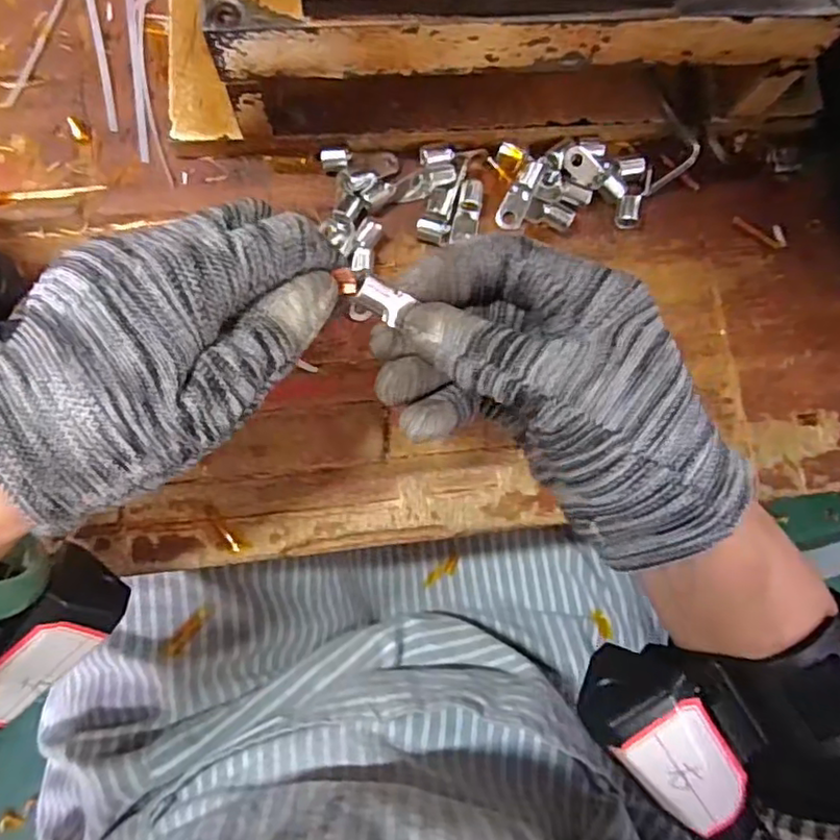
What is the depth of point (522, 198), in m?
0.294
